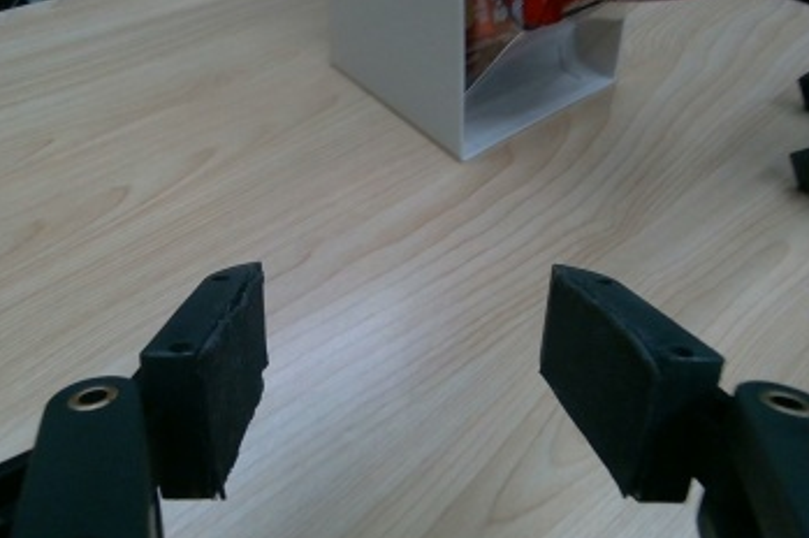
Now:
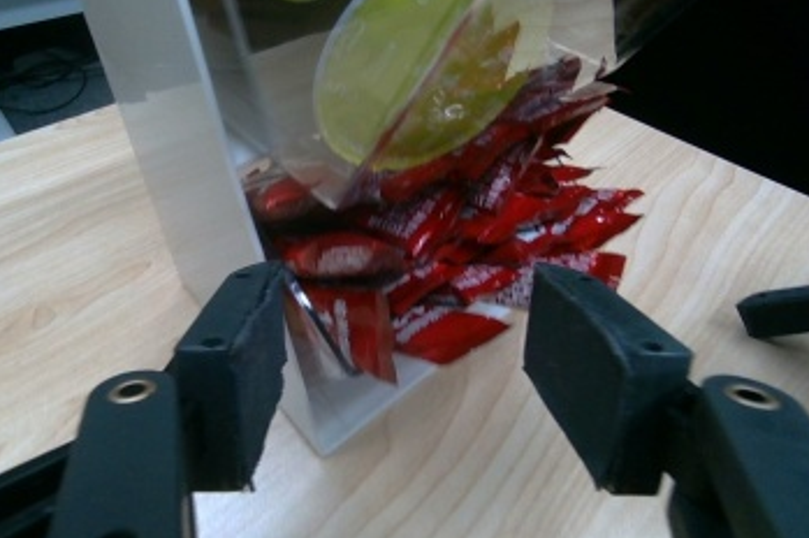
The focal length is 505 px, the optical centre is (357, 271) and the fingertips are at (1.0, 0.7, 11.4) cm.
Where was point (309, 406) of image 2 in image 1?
[463, 115]
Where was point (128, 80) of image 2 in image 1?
out of view
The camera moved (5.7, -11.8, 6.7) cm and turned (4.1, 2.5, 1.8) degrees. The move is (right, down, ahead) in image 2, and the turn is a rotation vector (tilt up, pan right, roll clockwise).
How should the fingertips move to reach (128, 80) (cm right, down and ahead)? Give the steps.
Same point in image 1: out of view, so can't triangulate
Estimated depth ≈ 16.6 cm
Right of the camera = (x - centre x) * depth / focal length = (128 - 357) * 16.6 / 505 = -7.5 cm
Down from the camera = (y - centre y) * depth / focal length = (80 - 271) * 16.6 / 505 = -6.3 cm
From the fingertips = (right, down, depth) - fingertips = (-7.5, -6.3, 16.6) - (1.0, 0.7, 11.4) = (-8.5, -7.0, 5.2) cm
Between the fingers? no
